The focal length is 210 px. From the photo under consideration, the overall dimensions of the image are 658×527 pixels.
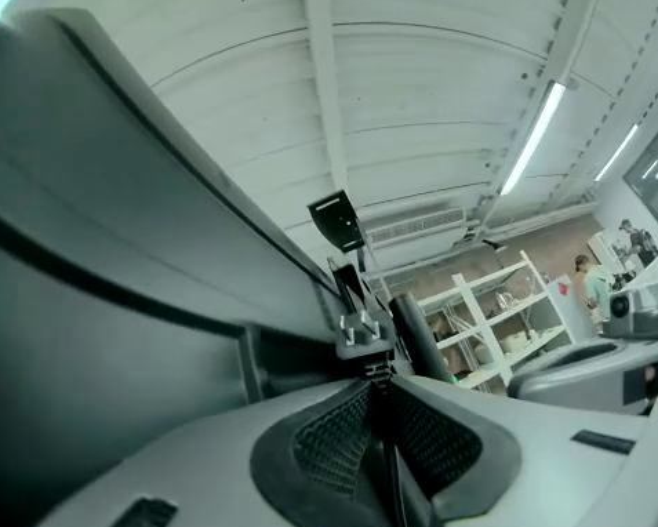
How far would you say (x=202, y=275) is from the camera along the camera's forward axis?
13.6 cm

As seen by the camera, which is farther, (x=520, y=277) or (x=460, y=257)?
(x=460, y=257)

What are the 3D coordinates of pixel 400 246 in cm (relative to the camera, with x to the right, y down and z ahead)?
(79.1, -20.1, 222.8)

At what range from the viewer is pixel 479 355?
179.1 cm

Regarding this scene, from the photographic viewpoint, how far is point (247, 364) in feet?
0.417

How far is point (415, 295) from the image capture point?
2.452 meters

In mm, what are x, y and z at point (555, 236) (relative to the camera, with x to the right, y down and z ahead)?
(3987, -575, 2410)

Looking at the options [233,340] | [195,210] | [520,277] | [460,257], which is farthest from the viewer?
[460,257]

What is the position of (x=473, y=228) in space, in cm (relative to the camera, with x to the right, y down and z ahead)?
(189.7, -50.3, 234.3)

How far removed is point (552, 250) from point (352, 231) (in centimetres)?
398.7

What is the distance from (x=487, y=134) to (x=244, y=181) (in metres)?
2.174

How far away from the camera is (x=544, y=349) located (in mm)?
1579

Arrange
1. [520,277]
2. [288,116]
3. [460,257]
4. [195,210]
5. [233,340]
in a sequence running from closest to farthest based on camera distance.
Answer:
[233,340], [195,210], [288,116], [520,277], [460,257]

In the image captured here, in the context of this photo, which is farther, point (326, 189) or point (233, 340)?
point (326, 189)

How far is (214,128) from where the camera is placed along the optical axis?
3.882ft

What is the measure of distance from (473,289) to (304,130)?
2.143 m

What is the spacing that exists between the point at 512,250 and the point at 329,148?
3108 millimetres

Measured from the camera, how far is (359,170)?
1690mm

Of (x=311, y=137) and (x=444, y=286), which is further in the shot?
(x=444, y=286)

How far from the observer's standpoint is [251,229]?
25.4cm

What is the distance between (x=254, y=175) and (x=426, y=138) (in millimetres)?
1409

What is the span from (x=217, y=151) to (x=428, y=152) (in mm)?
1661

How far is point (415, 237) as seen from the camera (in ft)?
7.117
